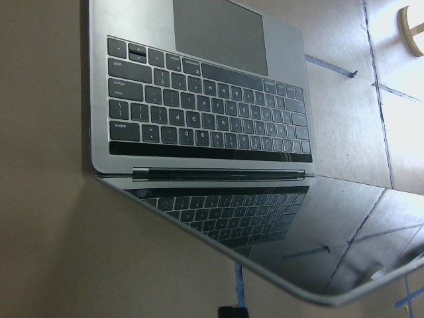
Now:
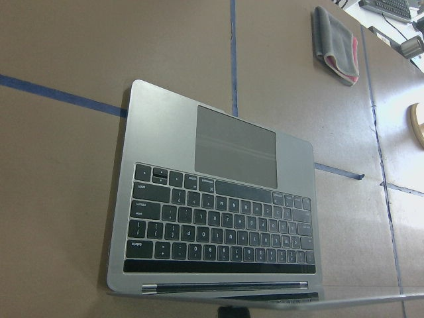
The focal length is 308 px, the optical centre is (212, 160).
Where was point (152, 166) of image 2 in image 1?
[127, 41]
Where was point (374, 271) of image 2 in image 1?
[368, 167]
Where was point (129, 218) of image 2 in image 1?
[108, 97]
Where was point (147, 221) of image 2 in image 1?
[129, 102]
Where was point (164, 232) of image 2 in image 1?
[150, 114]
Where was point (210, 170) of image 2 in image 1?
[193, 51]
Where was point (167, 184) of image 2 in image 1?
[146, 63]
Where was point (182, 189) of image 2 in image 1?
[165, 70]
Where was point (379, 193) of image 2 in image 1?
[372, 93]
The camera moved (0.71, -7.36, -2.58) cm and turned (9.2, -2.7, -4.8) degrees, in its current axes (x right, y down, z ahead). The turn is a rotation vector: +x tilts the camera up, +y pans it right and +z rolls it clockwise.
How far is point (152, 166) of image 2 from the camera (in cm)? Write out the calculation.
Same point in image 1: (127, 41)
Lens distortion: small
Without the rotation = (127, 41) rotated by (-9.2, 2.7, 4.8) degrees = (154, 90)
Shift in y = 90 − 166 = -76 px
Pixels from centre = 90 − 160 = -70 px
Depth = (focal length × move down − pixels from centre × move ahead) ÷ shift = (308 × (-7.36) − (-70) × (-2.58)) ÷ (-76) = (-2266.88 − 180.6) ÷ (-76) = -2447.48 ÷ (-76) = 32.2 cm
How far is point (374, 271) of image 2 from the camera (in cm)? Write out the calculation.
Same point in image 1: (368, 167)
Lens distortion: small
Without the rotation = (368, 167) rotated by (-9.2, 2.7, 4.8) degrees = (387, 232)
Shift in y = 232 − 271 = -39 px
Pixels from centre = 232 − 160 = 72 px
Depth = (focal length × move down − pixels from centre × move ahead) ÷ shift = (308 × (-7.36) − 72 × (-2.58)) ÷ (-39) = (-2266.88 − (-185.76)) ÷ (-39) = -2081.12 ÷ (-39) = 53.4 cm
